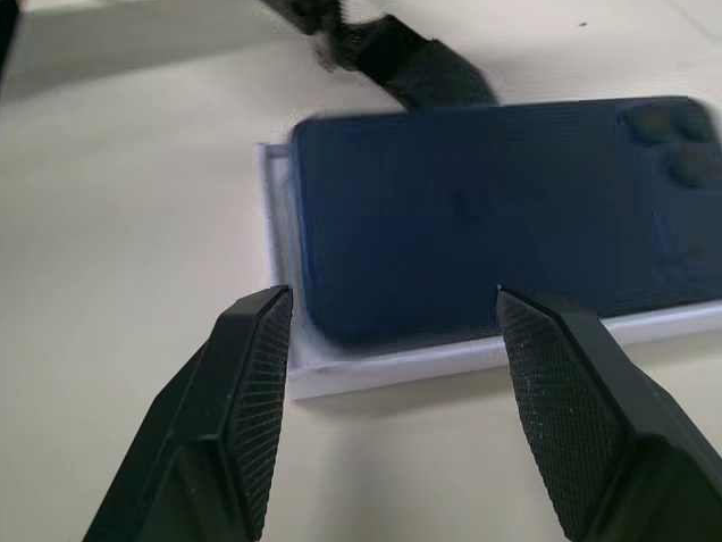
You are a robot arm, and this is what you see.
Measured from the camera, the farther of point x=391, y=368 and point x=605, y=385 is point x=391, y=368.
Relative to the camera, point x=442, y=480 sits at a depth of 11.7 centimetres.
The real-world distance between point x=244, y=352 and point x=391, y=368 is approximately 7.0 centimetres.
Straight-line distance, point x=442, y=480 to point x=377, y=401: 2.7 centimetres.
